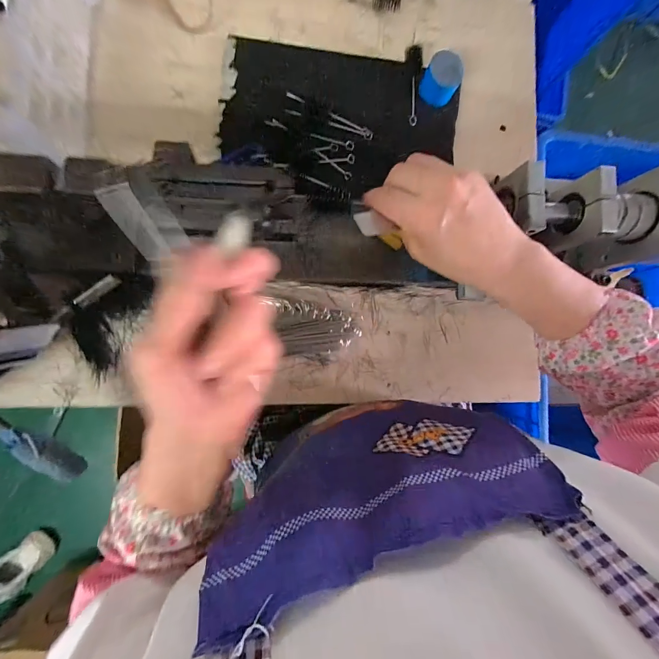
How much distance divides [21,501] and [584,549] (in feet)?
4.851

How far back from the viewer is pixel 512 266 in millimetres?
235

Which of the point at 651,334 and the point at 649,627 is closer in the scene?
the point at 649,627

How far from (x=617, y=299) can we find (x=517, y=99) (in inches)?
16.11

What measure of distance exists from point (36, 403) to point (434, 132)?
2.005 ft

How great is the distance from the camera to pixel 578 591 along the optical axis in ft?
0.486

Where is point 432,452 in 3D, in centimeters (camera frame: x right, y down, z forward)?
(7.9, 9.5, 24.6)

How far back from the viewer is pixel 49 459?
311 millimetres

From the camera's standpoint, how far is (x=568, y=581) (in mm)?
152

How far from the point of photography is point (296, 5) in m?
0.448

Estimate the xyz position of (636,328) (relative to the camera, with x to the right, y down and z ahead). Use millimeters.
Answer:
(228, -1, 238)

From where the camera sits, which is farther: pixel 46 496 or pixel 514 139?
pixel 46 496

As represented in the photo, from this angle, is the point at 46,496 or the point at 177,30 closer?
the point at 177,30

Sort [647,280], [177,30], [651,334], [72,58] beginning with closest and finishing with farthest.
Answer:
[651,334], [72,58], [177,30], [647,280]

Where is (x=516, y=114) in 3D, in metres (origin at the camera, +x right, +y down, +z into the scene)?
(0.280, -0.323, 0.483)

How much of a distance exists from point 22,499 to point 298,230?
1317mm

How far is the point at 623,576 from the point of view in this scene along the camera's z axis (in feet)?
0.500

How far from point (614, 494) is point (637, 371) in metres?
0.107

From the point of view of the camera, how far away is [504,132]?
47.5 centimetres

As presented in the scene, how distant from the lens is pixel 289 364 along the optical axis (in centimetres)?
42.2

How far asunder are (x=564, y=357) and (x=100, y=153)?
0.565 m

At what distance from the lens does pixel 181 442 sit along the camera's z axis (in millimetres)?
196

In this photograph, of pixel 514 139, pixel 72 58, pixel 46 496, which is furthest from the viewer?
pixel 46 496
